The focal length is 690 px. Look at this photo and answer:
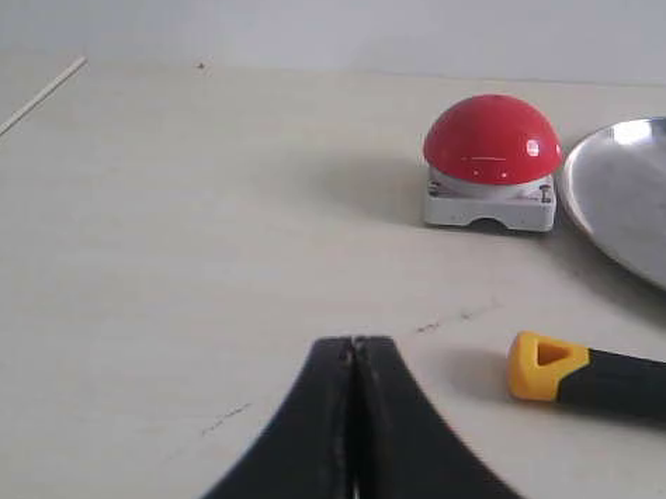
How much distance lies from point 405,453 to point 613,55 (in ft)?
2.16

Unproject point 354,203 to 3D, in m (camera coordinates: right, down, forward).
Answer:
(0.016, -0.033, 0.491)

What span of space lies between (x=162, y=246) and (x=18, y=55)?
0.40 m

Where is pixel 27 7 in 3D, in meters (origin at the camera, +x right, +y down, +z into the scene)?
(-0.307, -0.243, 0.693)

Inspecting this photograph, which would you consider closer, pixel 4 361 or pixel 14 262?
pixel 4 361

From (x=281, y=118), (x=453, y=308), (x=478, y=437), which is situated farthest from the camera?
(x=281, y=118)

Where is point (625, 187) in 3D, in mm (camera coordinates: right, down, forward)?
(213, -45, 500)

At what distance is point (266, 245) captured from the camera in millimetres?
449

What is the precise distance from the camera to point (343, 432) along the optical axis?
90mm

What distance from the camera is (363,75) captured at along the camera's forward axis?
683mm

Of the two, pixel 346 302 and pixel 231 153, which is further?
pixel 231 153

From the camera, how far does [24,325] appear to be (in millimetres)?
391

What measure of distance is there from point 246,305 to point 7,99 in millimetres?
376

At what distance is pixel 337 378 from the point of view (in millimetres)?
100

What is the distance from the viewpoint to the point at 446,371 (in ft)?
1.18

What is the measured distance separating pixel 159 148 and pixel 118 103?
0.10 metres

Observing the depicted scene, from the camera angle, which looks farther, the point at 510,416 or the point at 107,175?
the point at 107,175

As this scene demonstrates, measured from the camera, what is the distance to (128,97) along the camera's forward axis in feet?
2.09

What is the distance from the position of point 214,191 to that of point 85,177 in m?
0.10

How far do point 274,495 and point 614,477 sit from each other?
0.914ft

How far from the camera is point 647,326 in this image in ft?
1.26

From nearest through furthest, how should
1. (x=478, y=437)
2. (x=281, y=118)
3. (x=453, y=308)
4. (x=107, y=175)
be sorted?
1. (x=478, y=437)
2. (x=453, y=308)
3. (x=107, y=175)
4. (x=281, y=118)

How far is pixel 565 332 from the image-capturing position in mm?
382
